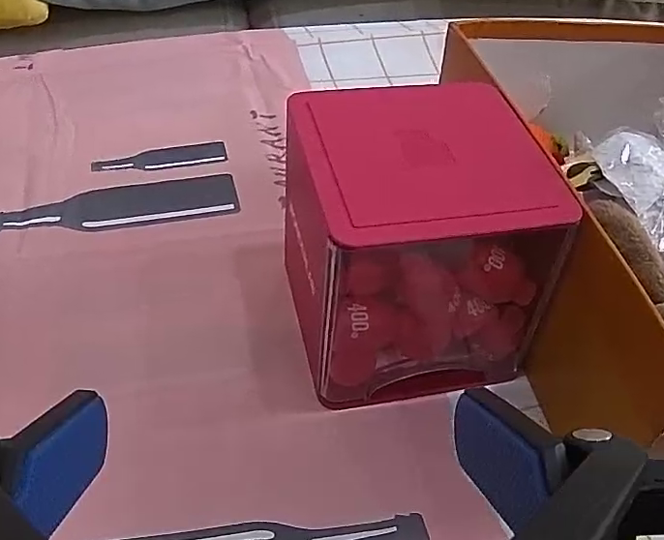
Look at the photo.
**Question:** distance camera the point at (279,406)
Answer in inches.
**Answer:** 15in

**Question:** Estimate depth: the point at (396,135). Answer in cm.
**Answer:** 34cm

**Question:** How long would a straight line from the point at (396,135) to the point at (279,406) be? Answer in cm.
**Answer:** 15cm

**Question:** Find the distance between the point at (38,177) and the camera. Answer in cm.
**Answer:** 49cm

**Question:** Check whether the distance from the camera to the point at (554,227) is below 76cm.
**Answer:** yes

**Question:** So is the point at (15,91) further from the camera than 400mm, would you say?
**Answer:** yes

